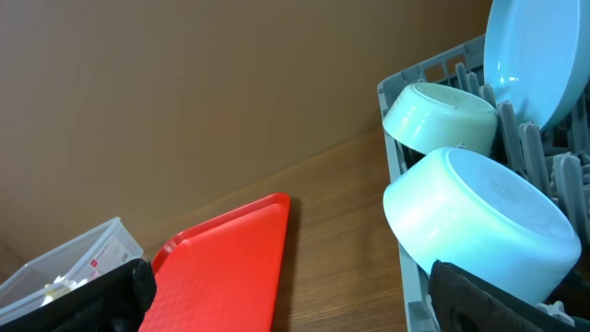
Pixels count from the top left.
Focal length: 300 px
camera-to-dishwasher rack seen at (536, 146) distance:
9 inches
in-plane offset from the gripper axis to the plate seen at (537, 32):
Right by 10 inches, then up by 3 inches
forward TCP travel left to the plate seen at (537, 32):
11 inches
end effector approach offset of the tray seen at (216, 264):
12 inches
